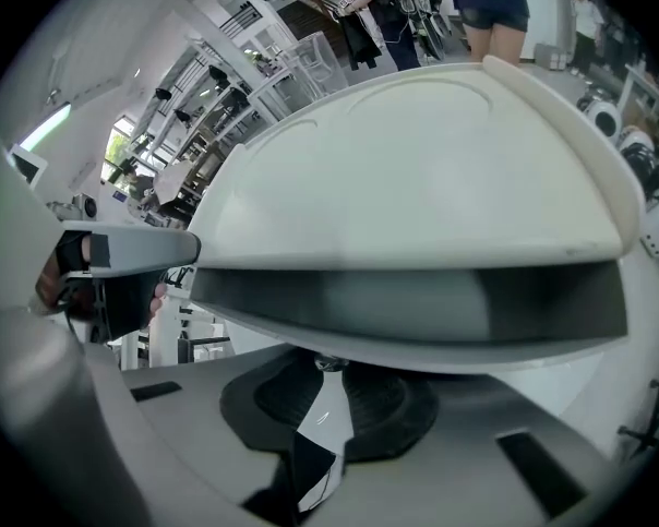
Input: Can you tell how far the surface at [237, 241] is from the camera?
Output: I'd say 9.3 centimeters.
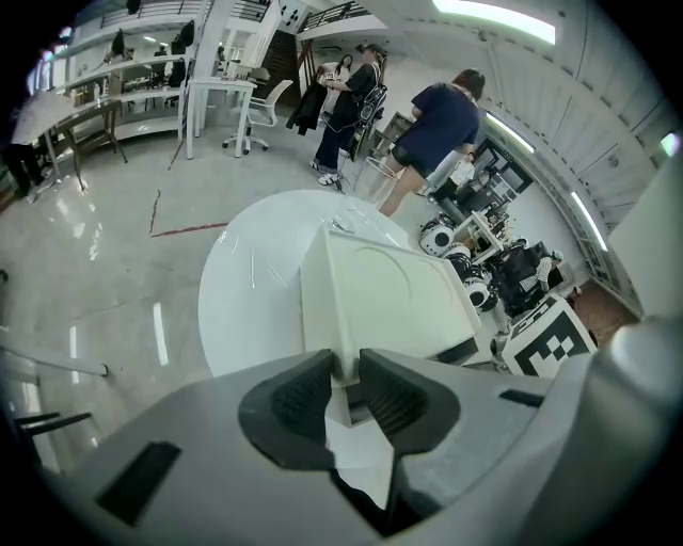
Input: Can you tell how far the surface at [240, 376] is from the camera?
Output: I'd say 6.4 centimeters.
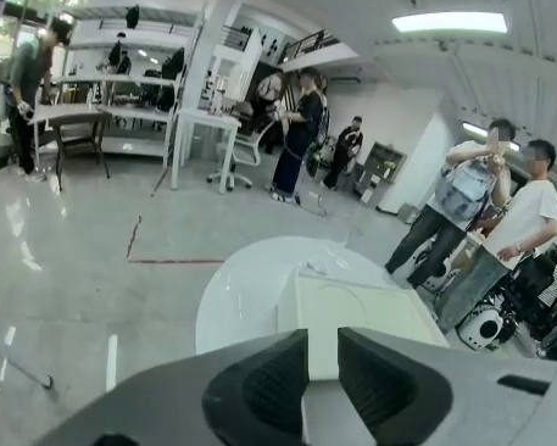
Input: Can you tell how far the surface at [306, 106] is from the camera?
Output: I'd say 186.7 centimeters.
